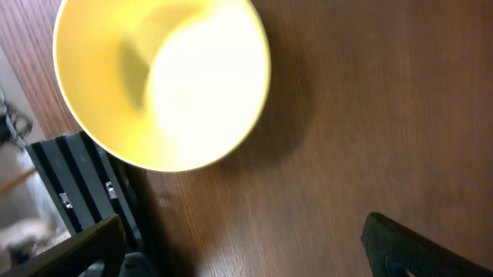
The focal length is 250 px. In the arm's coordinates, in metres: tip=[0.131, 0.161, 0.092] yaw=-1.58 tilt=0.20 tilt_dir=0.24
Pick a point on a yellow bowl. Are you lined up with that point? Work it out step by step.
Yellow bowl: pixel (163, 60)
Going straight down, the gripper lands at: (253, 148)
Error right in the image: about -0.065 m
Error up in the image: about 0.065 m
Image right, in the arm's axes = (cos(yaw), sin(yaw)) = (cos(-1.58), sin(-1.58)) = (-0.009, -1.000)
Image up, in the arm's axes = (-sin(yaw), cos(yaw)) = (1.000, -0.009)
Move = error right * image right + error up * image up = -0.065 * (-0.009, -1.000) + 0.065 * (1.000, -0.009) = (0.066, 0.064) m
New position = tip + move = (0.131, 0.161) + (0.066, 0.064) = (0.197, 0.225) m
Distance to move = sqrt(0.066^2 + 0.064^2) = 0.092 m
Lined up (within 0.02 m)? 0.092 >= 0.02, so no
